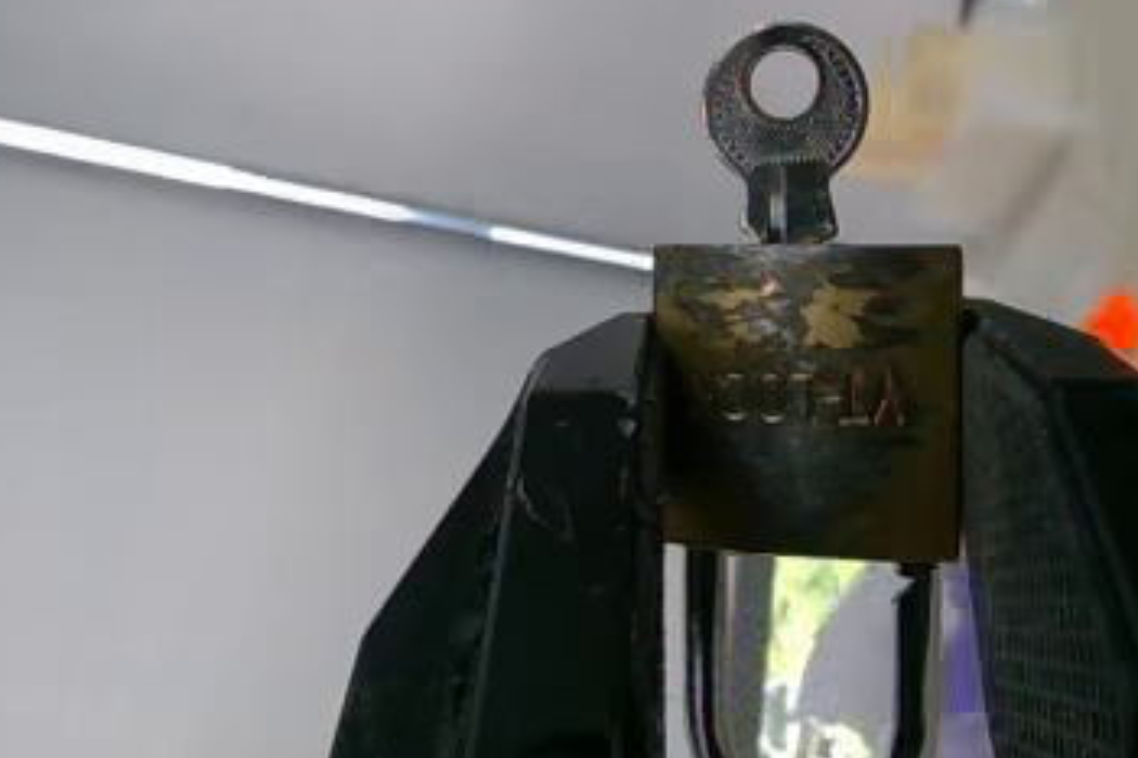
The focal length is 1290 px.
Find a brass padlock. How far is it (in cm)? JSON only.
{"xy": [807, 405], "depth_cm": 9.5}
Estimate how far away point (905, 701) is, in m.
0.106
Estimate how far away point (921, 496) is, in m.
0.094
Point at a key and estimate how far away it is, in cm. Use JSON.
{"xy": [785, 115], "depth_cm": 10.7}
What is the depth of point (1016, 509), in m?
0.081
